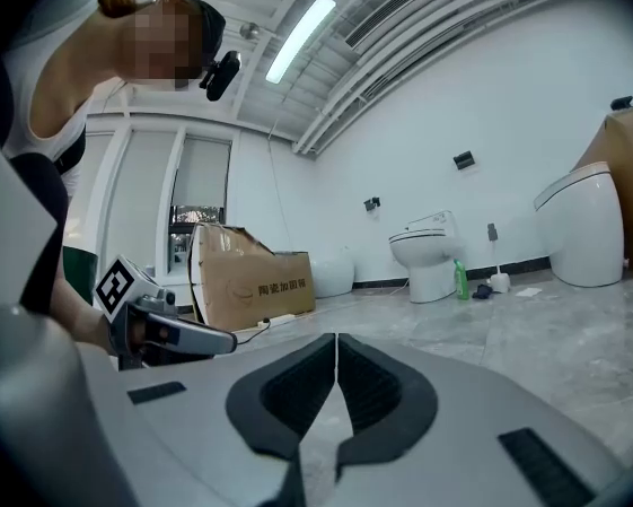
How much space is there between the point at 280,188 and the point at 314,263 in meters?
1.440

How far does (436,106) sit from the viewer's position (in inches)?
47.27

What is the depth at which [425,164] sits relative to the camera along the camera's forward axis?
4.671 feet

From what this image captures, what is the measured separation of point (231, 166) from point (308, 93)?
1.611m

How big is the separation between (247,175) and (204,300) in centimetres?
209.6

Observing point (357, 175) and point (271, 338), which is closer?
point (271, 338)

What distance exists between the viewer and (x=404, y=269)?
1.730m

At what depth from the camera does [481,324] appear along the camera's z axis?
1.349 feet

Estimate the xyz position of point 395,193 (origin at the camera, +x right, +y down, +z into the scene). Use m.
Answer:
(0.898, -0.691, 1.761)

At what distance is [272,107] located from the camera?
2202mm

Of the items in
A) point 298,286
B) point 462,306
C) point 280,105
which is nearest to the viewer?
point 462,306

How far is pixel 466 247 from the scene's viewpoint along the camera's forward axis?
1182mm

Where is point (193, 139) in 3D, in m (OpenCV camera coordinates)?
(-2.015, -1.785, 2.140)

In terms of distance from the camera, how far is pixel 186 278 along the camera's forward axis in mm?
1725

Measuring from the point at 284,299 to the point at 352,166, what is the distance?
208.7 centimetres

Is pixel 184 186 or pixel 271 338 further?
pixel 184 186

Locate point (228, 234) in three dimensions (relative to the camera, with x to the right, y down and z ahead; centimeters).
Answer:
(-57.7, -12.2, 106.4)

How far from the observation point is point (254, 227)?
2.304 meters

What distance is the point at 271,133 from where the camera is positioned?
253.3 centimetres

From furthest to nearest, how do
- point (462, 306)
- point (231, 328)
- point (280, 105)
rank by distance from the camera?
point (280, 105)
point (231, 328)
point (462, 306)

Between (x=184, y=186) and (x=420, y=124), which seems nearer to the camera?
(x=420, y=124)

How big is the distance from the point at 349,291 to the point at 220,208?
2135mm

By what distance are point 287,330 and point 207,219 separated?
6.860 ft
